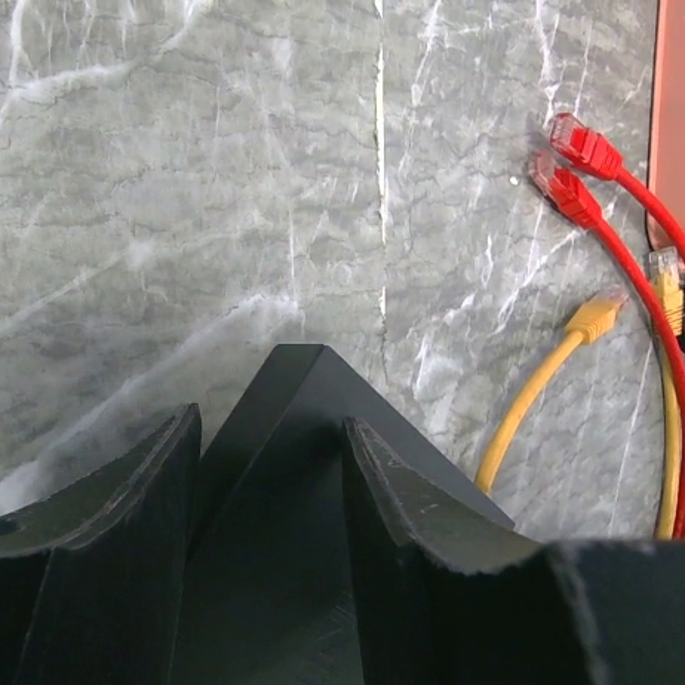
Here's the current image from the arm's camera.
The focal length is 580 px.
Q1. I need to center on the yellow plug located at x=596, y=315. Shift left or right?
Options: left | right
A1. right

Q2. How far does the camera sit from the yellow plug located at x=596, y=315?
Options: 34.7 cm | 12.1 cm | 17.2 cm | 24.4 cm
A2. 24.4 cm

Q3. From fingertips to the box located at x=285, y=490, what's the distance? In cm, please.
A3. 1.9 cm

